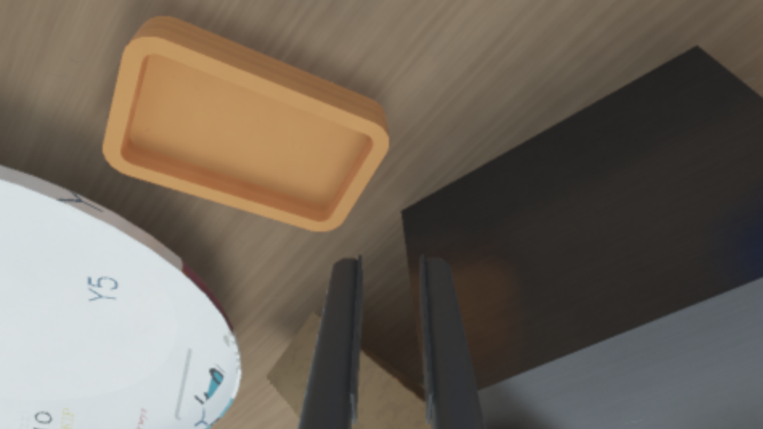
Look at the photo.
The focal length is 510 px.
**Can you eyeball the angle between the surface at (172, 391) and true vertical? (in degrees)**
About 65°

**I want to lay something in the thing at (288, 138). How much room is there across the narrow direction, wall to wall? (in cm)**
About 3.6 cm

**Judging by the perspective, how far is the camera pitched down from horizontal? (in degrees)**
About 46°

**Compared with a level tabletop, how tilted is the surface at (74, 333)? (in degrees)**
About 0°

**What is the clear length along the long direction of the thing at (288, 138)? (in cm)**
About 6.1 cm

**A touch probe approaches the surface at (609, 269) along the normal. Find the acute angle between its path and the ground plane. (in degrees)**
About 0°

